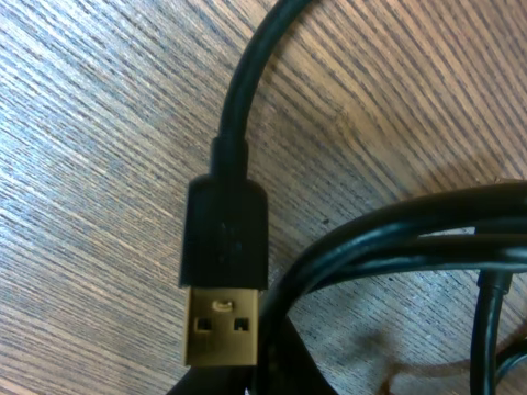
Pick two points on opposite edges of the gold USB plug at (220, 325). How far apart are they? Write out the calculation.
Physical size ≈ 1.3 cm
Edges: (220, 365), (221, 288)
Size in pixels = √((221 - 220)² + (365 - 288)²) = 77 px
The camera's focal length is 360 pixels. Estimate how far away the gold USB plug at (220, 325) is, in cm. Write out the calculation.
Depth = focal length × physical size / size in pixels = 360 × 1.3 / 77 = 6.1 cm
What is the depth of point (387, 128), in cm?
9.8
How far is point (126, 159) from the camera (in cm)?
9.1
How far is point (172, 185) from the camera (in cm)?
9.5
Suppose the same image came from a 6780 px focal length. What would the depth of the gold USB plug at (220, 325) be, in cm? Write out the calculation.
Depth = focal length × physical size / size in pixels = 6780 × 1.3 / 77 = 114.5 cm
